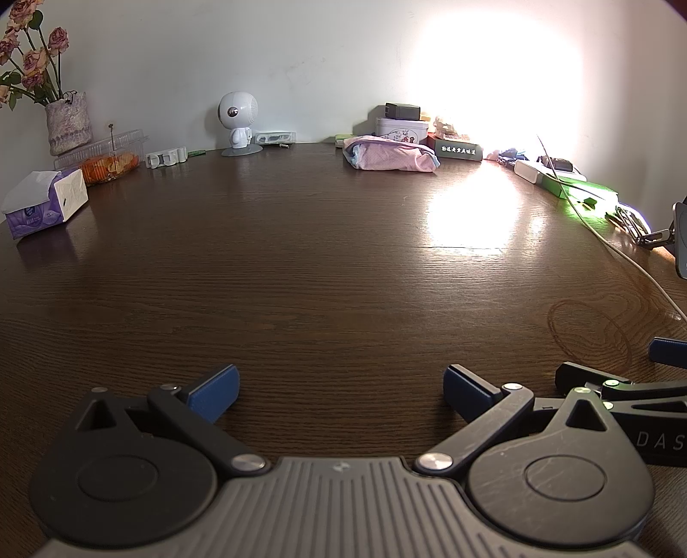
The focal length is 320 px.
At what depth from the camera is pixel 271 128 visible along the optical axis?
0.639 meters

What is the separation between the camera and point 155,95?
0.564 m

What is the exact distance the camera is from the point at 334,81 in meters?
0.579

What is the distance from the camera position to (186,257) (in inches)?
10.10

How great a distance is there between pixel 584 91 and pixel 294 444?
3.033ft

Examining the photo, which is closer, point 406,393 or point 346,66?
point 406,393

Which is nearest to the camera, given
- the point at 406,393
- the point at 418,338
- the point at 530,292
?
the point at 406,393

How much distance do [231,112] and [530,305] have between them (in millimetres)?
588

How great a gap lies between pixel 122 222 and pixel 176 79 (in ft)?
1.547

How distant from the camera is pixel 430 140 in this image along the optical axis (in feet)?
1.868

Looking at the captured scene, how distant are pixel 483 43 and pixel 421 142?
0.296 m

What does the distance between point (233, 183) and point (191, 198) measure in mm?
65

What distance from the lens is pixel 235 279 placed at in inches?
9.06

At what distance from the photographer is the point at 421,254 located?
262mm

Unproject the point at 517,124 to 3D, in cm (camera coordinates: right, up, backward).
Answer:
(40.4, 39.1, -60.2)

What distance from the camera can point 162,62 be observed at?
1.691ft

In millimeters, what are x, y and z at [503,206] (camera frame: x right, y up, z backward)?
(204, 109, -368)

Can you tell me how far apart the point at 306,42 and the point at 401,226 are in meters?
0.529

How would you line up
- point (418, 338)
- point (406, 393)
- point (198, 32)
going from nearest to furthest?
point (406, 393) < point (418, 338) < point (198, 32)

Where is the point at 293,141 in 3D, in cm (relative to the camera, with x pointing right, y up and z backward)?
(-11.3, 32.5, -63.8)

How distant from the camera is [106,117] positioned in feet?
1.881

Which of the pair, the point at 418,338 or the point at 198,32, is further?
the point at 198,32

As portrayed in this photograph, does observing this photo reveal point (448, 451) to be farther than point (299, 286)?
No
